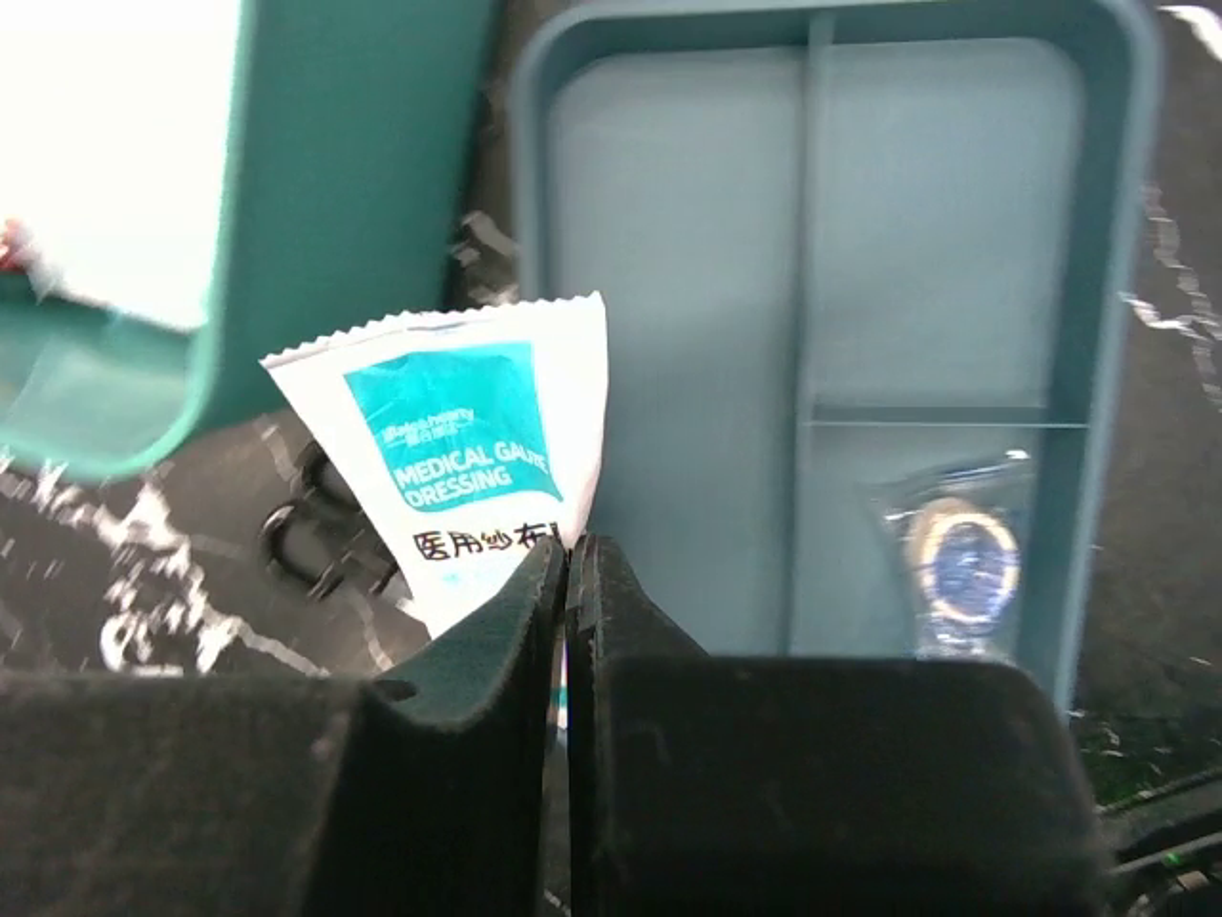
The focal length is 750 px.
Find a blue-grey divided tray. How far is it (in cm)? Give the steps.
Position in the image: (850, 218)
Endpoints: (522, 270), (1120, 356)
Size in pixels = √((1120 − 522)² + (356 − 270)²) = 604 px
Physical size ≈ 15.9 cm
Distance from the camera = focal length × physical size ÷ size in pixels = 750 × 15.9 ÷ 604 = 19.7 cm
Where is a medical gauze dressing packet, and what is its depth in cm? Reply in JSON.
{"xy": [455, 421], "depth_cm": 13.5}
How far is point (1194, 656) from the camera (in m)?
0.234
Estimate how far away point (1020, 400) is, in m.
0.220
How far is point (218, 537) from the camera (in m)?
0.265
